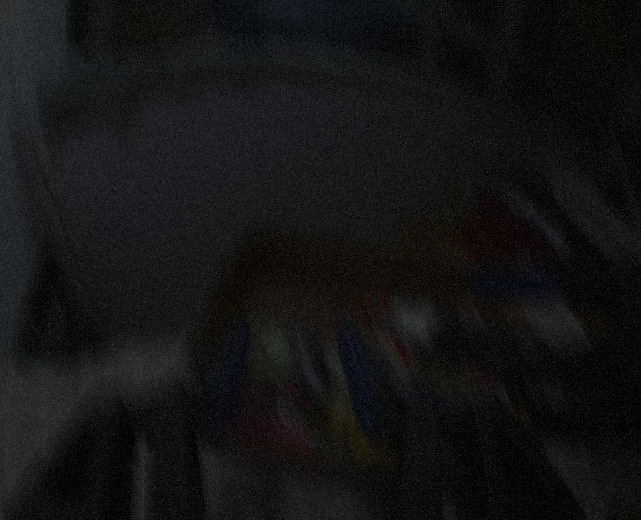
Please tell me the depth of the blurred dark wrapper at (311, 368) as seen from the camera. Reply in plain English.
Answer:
Maybe 19.9 centimeters.
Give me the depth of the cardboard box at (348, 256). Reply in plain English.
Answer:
Close to 25.4 centimeters.
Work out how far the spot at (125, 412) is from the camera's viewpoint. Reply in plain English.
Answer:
The spot at (125, 412) sits about 6.0 centimeters away.
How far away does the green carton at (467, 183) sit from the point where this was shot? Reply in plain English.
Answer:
Depth: 78.5 centimeters.
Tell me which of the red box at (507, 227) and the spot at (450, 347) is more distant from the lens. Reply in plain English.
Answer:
My answer is the red box at (507, 227).
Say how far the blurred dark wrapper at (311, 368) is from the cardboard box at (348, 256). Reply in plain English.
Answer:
It comes to 10.4 centimeters.
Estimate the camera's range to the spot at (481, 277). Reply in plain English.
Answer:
I'd estimate 15.9 centimeters.
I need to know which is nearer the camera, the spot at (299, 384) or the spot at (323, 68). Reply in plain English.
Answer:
The spot at (299, 384) is closest.
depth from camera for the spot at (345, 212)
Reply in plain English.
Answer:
About 74.9 centimeters from the camera.
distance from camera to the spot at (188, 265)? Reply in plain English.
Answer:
That's 66.1 centimeters.
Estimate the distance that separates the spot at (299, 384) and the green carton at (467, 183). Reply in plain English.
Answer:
About 82.0 centimeters apart.
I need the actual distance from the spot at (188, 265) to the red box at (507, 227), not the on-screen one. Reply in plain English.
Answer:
About 86.9 centimeters apart.
